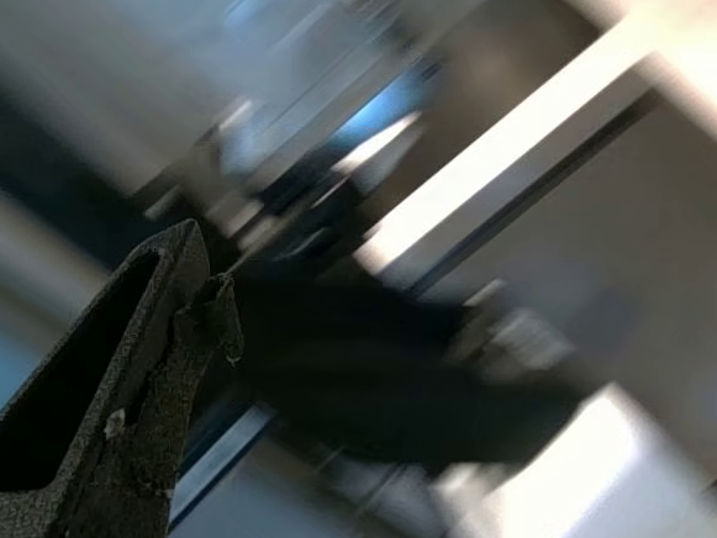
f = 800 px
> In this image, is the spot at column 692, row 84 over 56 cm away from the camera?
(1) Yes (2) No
1
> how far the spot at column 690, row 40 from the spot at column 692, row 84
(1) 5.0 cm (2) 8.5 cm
2
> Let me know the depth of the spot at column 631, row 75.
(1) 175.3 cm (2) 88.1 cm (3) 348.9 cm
2
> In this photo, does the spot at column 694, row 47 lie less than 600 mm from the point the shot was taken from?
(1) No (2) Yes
1
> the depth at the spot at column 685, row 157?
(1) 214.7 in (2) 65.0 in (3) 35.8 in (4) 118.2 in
3
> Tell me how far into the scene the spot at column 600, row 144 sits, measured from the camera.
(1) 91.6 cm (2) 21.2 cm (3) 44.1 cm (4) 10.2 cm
1
